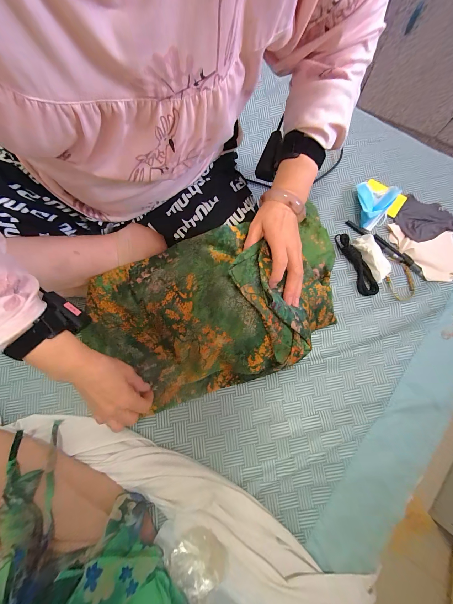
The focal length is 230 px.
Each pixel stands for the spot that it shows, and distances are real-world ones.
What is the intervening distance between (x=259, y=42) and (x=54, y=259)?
39.2cm

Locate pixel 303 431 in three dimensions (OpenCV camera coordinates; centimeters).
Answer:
(13.8, 23.2, 41.4)

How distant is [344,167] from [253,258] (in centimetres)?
38.9

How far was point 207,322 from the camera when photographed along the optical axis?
0.343 metres

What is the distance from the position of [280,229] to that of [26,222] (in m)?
0.420

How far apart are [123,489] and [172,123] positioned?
0.525 meters

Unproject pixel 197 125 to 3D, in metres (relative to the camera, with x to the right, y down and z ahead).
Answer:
(-0.034, -0.201, 0.264)

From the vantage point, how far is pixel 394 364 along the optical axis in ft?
1.462

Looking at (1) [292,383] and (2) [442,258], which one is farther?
(2) [442,258]

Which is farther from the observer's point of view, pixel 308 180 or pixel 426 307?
pixel 426 307

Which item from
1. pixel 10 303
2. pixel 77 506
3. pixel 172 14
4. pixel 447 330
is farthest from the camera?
pixel 447 330

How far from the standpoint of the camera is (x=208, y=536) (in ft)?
1.120

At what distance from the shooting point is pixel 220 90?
241mm

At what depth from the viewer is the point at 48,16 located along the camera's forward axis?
0.528 feet

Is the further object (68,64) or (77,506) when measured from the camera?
(77,506)

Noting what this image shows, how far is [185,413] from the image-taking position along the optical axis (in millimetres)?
422

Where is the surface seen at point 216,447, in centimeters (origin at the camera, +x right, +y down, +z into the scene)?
(-1.7, 25.8, 40.9)

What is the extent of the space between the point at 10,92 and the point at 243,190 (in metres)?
0.313

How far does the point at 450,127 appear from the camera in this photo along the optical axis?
893mm

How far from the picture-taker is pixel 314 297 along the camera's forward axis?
413 mm

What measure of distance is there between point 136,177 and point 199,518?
50.8cm

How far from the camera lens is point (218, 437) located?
41.2cm

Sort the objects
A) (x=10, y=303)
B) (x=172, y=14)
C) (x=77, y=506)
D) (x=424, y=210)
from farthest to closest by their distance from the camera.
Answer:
(x=424, y=210) > (x=77, y=506) > (x=10, y=303) > (x=172, y=14)
